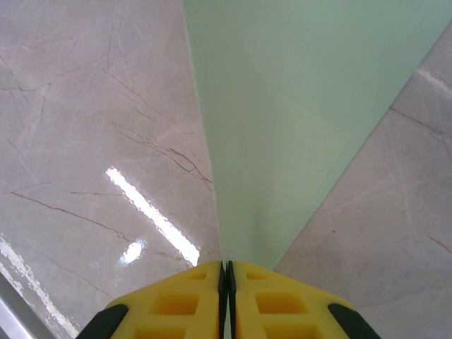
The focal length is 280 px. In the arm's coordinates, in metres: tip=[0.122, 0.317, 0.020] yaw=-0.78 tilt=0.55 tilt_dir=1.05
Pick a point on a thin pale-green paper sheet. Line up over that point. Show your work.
Thin pale-green paper sheet: pixel (299, 77)
Where the gripper would land: (232, 265)
Gap right in the picture: about 0.027 m
Gap up in the picture: about 0.070 m
Picture right, in the arm's axes = (cos(yaw), sin(yaw)) = (cos(-0.78), sin(-0.78)) = (0.711, -0.703)
Picture up, in the arm's axes = (-sin(yaw), cos(yaw)) = (0.703, 0.711)
Move = gap right * picture right + gap up * picture up = 0.027 * (0.711, -0.703) + 0.070 * (0.703, 0.711) = (0.068, 0.031) m
New position = tip + move = (0.122, 0.317) + (0.068, 0.031) = (0.190, 0.348) m
Distance to move = sqrt(0.068^2 + 0.031^2) = 0.075 m
Lined up before moving (within 0.02 m)? 0.075 >= 0.02, so no
